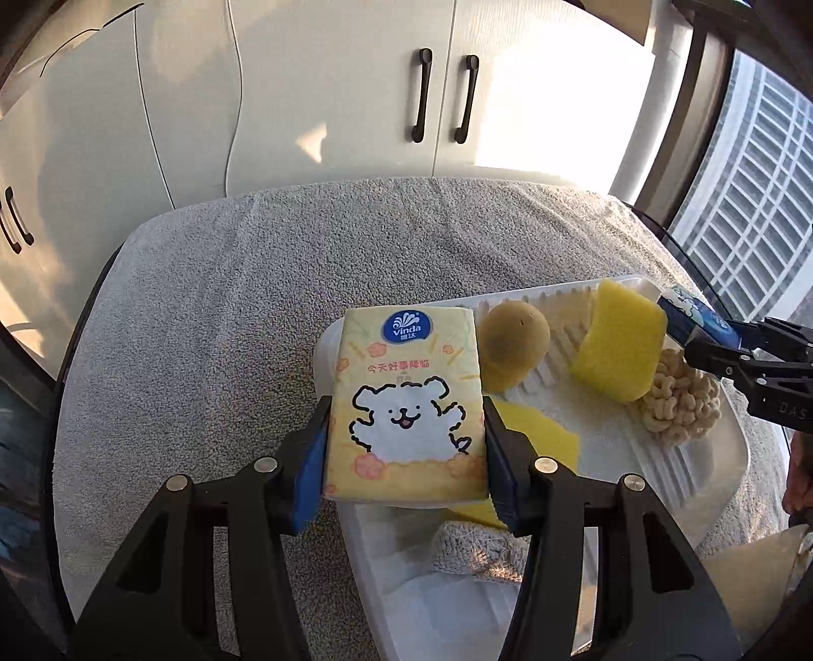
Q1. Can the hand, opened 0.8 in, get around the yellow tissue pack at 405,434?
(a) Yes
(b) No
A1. (b)

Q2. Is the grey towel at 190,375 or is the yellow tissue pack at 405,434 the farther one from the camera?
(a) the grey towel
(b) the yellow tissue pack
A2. (a)

